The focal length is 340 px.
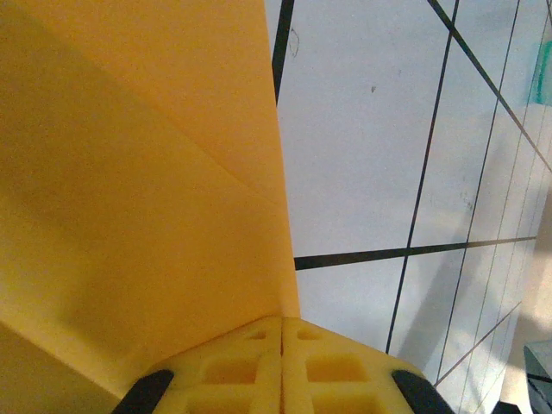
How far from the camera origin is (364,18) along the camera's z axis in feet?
0.330

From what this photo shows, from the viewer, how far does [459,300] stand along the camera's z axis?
0.242 m

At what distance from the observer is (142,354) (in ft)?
0.215

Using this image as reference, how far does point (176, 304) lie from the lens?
0.226 feet

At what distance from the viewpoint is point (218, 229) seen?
74mm

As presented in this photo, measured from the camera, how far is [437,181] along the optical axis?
16.7cm

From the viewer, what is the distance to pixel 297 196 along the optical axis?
93 millimetres

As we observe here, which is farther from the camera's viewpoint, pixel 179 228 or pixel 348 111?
pixel 348 111

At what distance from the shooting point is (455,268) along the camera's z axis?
0.722 ft

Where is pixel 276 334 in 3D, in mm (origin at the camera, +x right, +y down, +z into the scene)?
(0, 29, 79)

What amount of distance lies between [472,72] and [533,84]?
0.168 metres

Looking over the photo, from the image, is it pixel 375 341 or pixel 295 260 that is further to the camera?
pixel 375 341

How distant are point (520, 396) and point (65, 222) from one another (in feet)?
2.423

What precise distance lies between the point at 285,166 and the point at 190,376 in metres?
0.052

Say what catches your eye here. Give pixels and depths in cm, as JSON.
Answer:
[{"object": "plane", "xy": [130, 172], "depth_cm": 5.8}]

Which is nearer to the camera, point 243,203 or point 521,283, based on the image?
point 243,203

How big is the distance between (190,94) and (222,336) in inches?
2.07

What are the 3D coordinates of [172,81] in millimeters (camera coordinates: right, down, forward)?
(-18, -23, 61)
